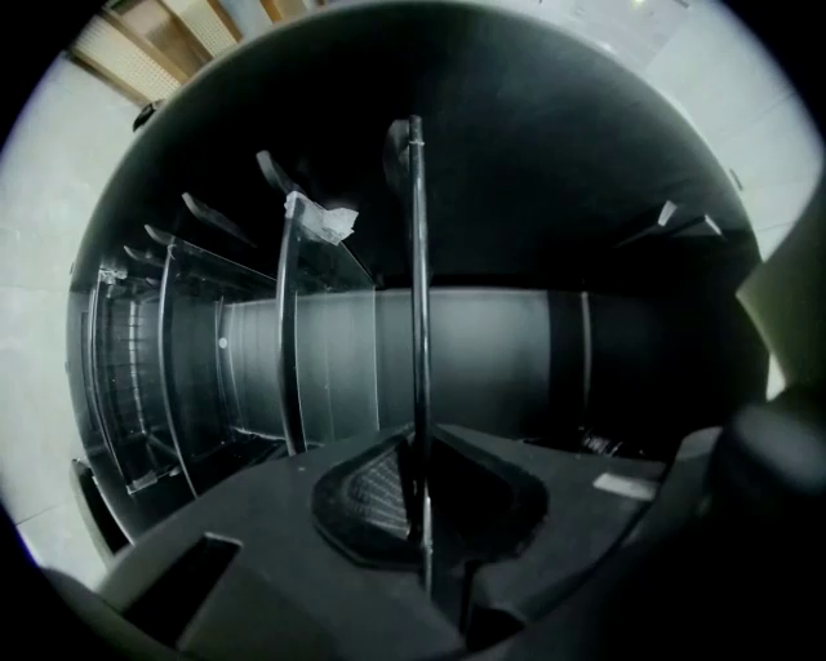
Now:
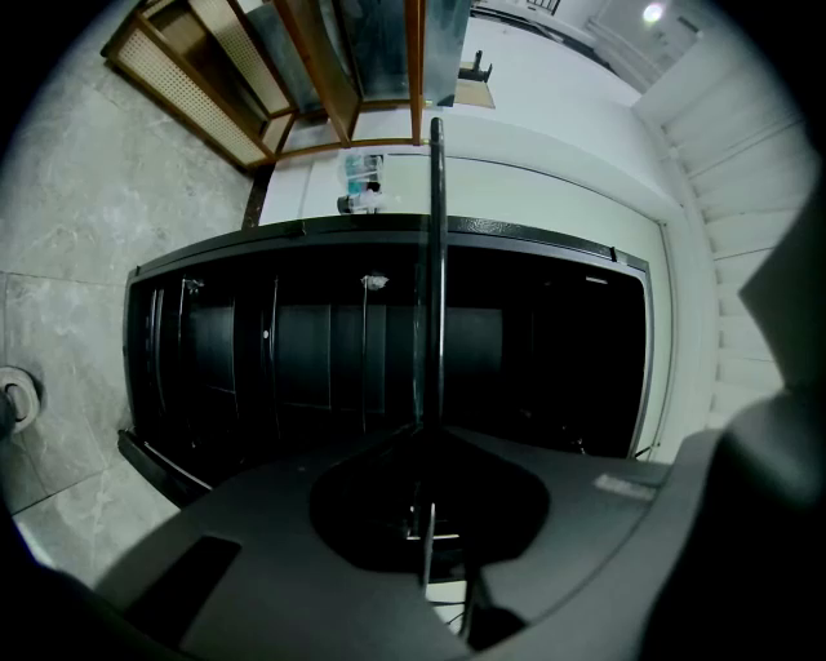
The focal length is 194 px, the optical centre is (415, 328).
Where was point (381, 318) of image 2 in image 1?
[368, 309]
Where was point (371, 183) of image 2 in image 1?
hidden
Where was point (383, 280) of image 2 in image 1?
[349, 219]
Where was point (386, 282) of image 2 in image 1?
[354, 222]
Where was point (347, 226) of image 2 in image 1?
moved
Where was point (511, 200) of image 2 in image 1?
hidden
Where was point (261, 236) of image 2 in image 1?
moved
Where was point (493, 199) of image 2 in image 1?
hidden
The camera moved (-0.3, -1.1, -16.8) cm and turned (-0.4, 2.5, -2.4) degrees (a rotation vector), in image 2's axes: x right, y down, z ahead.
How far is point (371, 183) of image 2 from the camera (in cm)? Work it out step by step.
Match in image 1: hidden, so can't triangulate
Depth by eye: about 65.0 cm
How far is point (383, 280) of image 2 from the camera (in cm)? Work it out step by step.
Match in image 1: (349, 219)
Lens distortion: too large to triangulate
Depth by eye: about 29.9 cm
